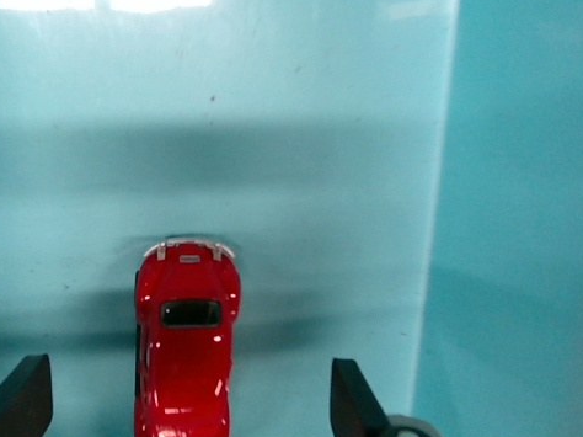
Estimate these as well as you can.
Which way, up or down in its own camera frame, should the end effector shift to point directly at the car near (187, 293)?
up
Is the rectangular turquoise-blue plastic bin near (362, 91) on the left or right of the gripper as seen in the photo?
right
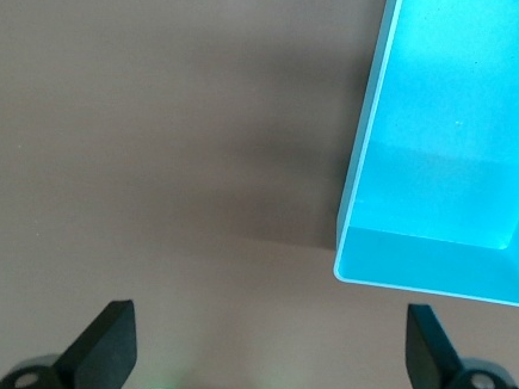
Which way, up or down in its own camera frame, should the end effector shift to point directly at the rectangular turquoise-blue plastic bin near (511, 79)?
up
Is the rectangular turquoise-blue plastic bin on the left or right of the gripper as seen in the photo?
right
